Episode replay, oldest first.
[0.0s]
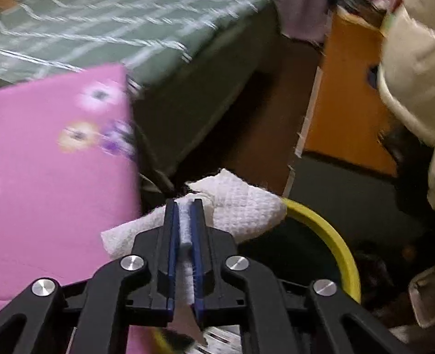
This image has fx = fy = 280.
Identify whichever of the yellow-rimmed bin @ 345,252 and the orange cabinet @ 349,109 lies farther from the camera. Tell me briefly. That's the orange cabinet.
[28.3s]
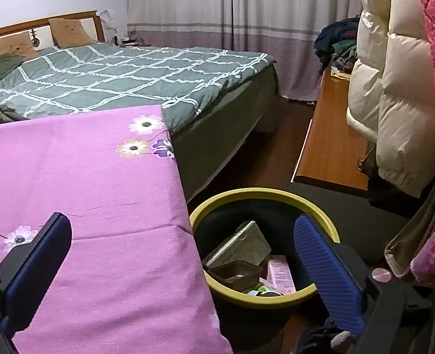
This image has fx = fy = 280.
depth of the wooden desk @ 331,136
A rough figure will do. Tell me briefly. Approximately 975mm.
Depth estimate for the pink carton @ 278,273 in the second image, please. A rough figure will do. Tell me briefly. I'd say 480mm.
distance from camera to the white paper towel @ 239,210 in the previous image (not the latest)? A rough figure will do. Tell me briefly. Somewhere near 134mm.
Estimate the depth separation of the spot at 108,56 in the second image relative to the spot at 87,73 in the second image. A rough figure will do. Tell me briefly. Close to 539mm.
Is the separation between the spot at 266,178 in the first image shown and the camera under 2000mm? Yes.
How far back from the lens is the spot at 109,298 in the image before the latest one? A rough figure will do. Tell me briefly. I'd estimate 64mm.
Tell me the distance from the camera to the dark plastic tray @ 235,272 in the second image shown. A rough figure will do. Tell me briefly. 444mm, roughly.
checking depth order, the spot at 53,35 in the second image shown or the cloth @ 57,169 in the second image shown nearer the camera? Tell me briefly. The cloth @ 57,169 in the second image shown, I think.
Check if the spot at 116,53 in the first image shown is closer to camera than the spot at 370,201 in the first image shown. No.
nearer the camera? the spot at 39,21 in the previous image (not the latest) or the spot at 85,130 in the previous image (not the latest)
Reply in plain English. The spot at 85,130 in the previous image (not the latest), it seems.
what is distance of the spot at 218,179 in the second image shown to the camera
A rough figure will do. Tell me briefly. Roughly 1814mm from the viewpoint.
